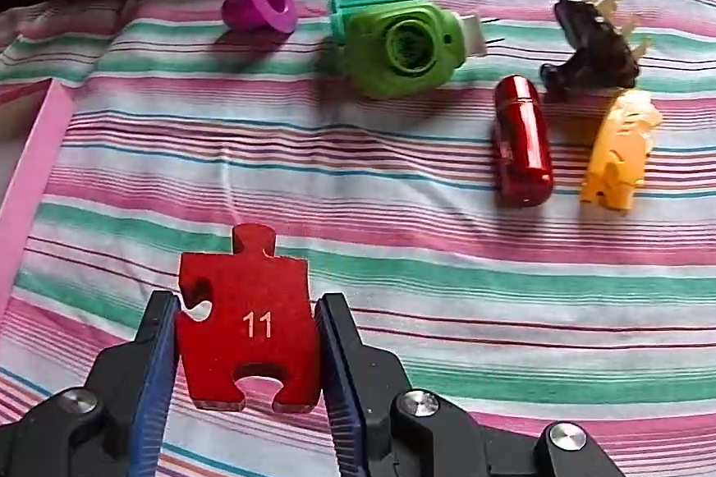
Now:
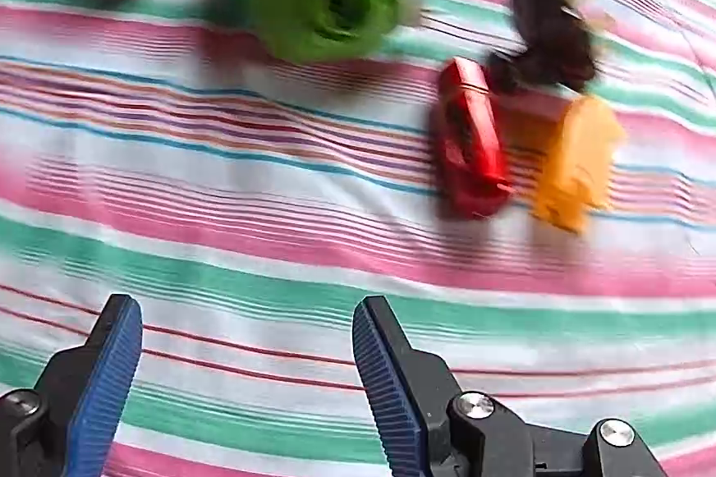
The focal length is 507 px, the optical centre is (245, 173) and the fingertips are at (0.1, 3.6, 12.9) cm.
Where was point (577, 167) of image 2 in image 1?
[612, 155]
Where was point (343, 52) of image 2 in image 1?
[419, 85]
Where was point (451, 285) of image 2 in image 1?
[503, 258]
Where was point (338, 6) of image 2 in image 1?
[409, 50]
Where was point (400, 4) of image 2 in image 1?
[462, 40]
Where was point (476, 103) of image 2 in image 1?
[522, 112]
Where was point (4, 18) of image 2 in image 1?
[160, 86]
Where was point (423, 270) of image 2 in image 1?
[480, 247]
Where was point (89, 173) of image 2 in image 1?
[232, 193]
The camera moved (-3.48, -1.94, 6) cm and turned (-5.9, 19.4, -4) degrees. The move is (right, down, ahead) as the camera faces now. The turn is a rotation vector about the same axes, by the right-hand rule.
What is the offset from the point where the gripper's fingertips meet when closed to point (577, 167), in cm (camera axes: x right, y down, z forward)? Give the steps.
In image 1: (612, 155)
Lens distortion: too large to triangulate
Depth by eye ≈ 16.9 cm
Right of the camera ≈ 13.1 cm
Down from the camera ≈ -0.2 cm
Offset = (right, down, depth) - fingertips = (13.1, -0.2, 16.9) - (0.1, 3.6, 12.9) = (13.0, -3.8, 4.0) cm
Between the fingers? no
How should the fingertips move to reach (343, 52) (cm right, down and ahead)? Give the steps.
In image 1: (419, 85)
Lens distortion: too large to triangulate
Depth by eye ≈ 20.6 cm
Right of the camera ≈ 4.1 cm
Down from the camera ≈ -5.1 cm
Offset = (right, down, depth) - fingertips = (4.1, -5.1, 20.6) - (0.1, 3.6, 12.9) = (4.0, -8.7, 7.7) cm
Between the fingers? no
